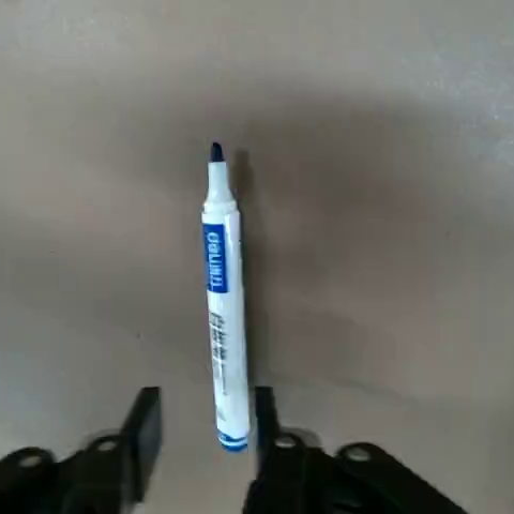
- gripper tip distance to the marker at (224, 288): 0.044 m
